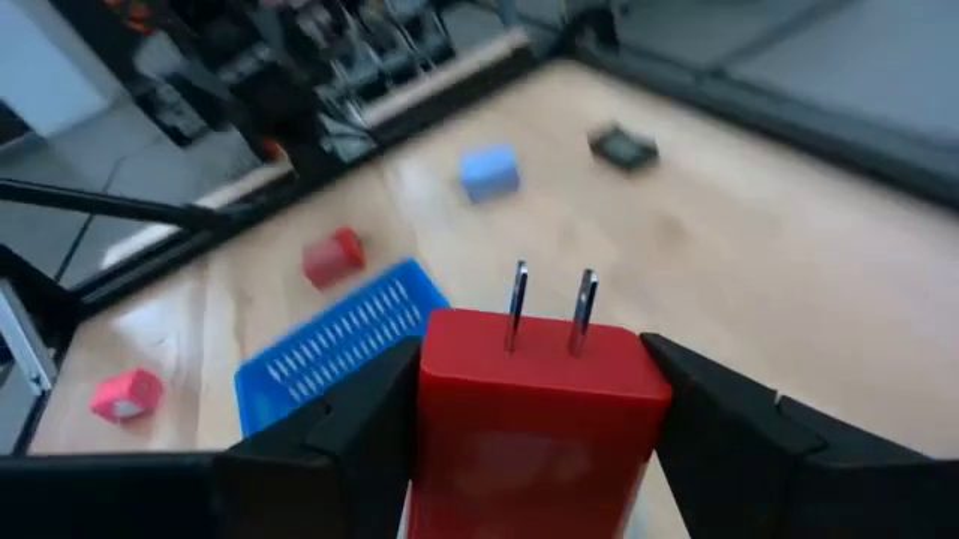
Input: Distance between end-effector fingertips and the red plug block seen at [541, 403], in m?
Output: about 0.027 m
